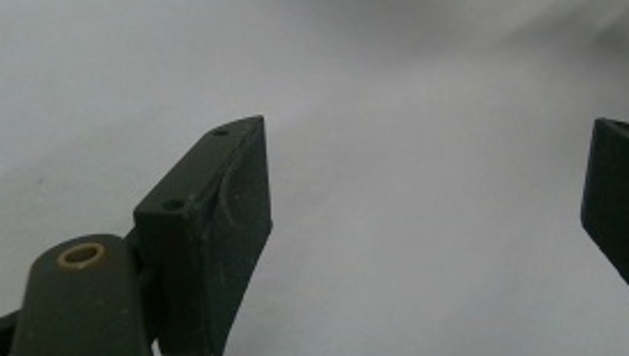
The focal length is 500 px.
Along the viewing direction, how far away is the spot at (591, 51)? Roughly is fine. About 10 inches.
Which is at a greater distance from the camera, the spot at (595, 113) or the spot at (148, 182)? The spot at (595, 113).
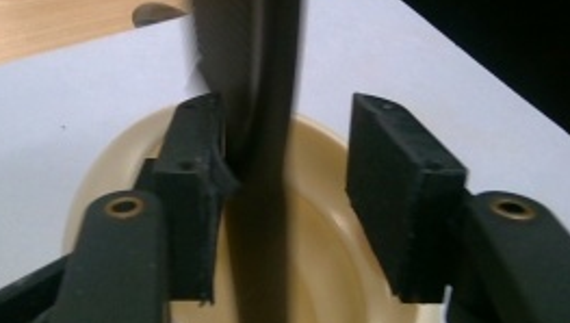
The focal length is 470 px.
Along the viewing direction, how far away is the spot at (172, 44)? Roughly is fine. About 12 inches.
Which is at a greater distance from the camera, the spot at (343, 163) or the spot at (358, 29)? The spot at (358, 29).
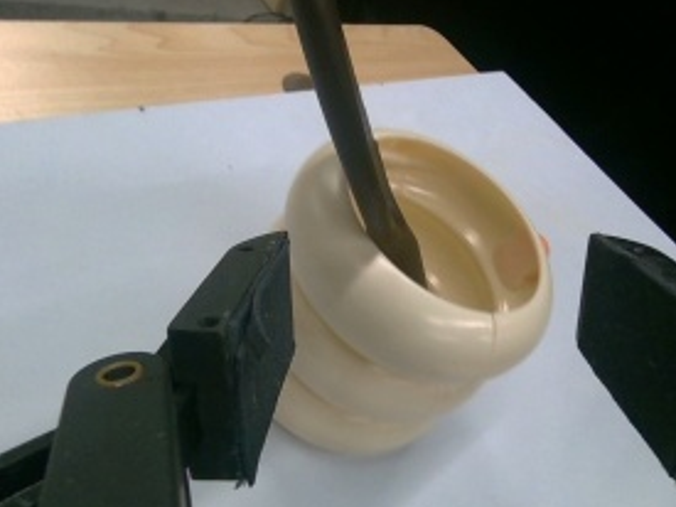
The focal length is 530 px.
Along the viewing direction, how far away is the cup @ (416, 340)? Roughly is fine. About 6 inches.
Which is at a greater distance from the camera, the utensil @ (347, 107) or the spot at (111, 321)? The spot at (111, 321).
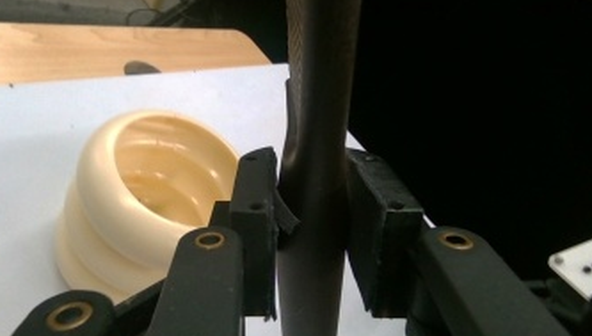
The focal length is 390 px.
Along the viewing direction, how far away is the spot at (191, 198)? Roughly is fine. About 10 inches.
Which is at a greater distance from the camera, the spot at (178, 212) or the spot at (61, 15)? The spot at (61, 15).
